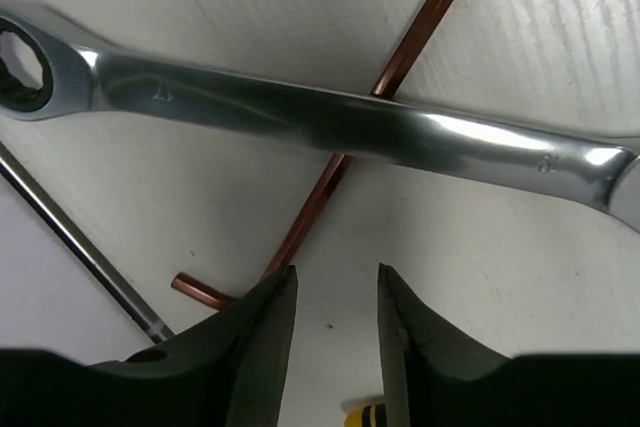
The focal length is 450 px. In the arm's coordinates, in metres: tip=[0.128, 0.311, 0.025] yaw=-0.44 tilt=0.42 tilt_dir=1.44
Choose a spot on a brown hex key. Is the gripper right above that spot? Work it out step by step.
Brown hex key: at (439, 0)
Going straight down, the gripper lands at: (342, 255)
Gap right in the image ≈ 0.027 m
Gap up in the image ≈ 0.082 m
Image right, in the arm's axes = (cos(yaw), sin(yaw)) = (cos(-0.44), sin(-0.44)) = (0.905, -0.426)
Image up, in the arm's axes = (-sin(yaw), cos(yaw)) = (0.426, 0.905)
Move = gap right * image right + gap up * image up = 0.027 * (0.905, -0.426) + 0.082 * (0.426, 0.905) = (0.059, 0.063) m
Target = tip + move = (0.128, 0.311) + (0.059, 0.063) = (0.187, 0.374) m
Length of the move = sqrt(0.059^2 + 0.063^2) = 0.086 m
Lined up (within 0.02 m)? 0.086 >= 0.02, so no
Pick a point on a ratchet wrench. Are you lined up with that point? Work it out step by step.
Ratchet wrench: at (627, 178)
Going straight down, the gripper lands at: (342, 255)
Gap right in the image ≈ 0.082 m
Gap up in the image ≈ 0.040 m
Image right, in the arm's axes = (cos(yaw), sin(yaw)) = (cos(-0.44), sin(-0.44)) = (0.905, -0.426)
Image up, in the arm's axes = (-sin(yaw), cos(yaw)) = (0.426, 0.905)
Move = gap right * image right + gap up * image up = 0.082 * (0.905, -0.426) + 0.040 * (0.426, 0.905) = (0.091, 0.001) m
Target = tip + move = (0.128, 0.311) + (0.091, 0.001) = (0.219, 0.312) m
Length of the move = sqrt(0.091^2 + 0.001^2) = 0.091 m
Lined up (within 0.02 m)? 0.091 >= 0.02, so no
